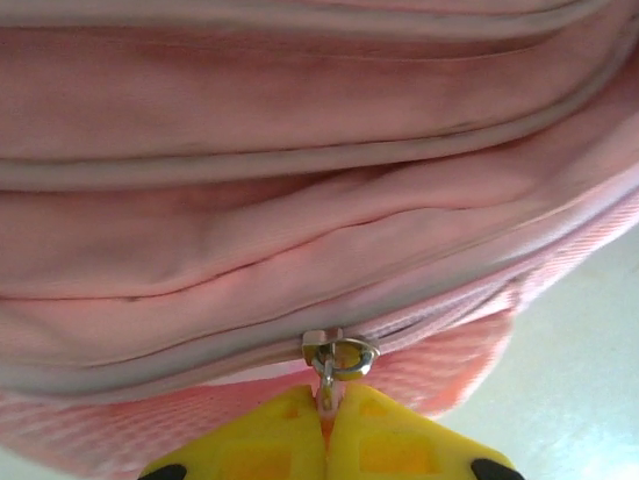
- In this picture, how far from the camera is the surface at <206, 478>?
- 2.4 inches
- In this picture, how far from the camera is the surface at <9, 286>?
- 4.9 inches
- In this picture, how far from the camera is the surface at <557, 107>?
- 5.9 inches
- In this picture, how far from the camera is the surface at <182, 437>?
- 4.6 inches
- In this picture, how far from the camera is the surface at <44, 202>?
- 5.0 inches
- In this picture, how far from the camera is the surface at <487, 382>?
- 7.7 inches
